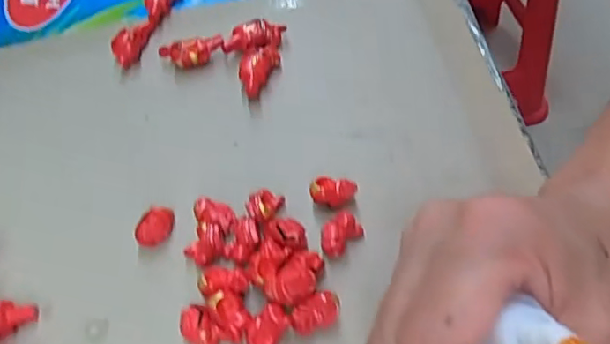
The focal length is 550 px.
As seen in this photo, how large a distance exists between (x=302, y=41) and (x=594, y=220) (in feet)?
0.648

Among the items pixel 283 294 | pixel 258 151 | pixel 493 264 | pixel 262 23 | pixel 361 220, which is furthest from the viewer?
pixel 262 23

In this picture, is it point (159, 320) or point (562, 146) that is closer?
point (159, 320)

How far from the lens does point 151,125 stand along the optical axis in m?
0.314

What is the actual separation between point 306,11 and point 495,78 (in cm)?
12.1

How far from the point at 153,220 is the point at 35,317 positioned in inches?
2.62

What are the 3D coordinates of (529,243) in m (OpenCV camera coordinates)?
(0.066, 0.021, 0.164)

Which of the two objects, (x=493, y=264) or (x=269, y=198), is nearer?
(x=493, y=264)

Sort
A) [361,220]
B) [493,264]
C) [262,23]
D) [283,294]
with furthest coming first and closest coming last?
[262,23]
[361,220]
[283,294]
[493,264]

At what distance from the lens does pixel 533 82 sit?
109.6 cm

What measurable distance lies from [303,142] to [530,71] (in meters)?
0.921

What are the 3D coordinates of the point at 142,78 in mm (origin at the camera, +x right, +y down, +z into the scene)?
(-98, -56, 335)

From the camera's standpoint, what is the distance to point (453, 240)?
0.573 feet

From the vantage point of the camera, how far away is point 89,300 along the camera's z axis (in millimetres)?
253

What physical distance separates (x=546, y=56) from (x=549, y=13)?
10.1 cm

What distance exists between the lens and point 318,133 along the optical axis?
0.293 metres

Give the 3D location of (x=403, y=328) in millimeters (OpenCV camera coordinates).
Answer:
(29, 47, 165)

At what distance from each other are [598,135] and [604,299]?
0.101 meters

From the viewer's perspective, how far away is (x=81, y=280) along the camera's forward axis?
26.2cm

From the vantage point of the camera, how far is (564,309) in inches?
6.44

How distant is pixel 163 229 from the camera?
0.257 metres

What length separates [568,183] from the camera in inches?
8.69

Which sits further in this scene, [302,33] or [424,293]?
[302,33]
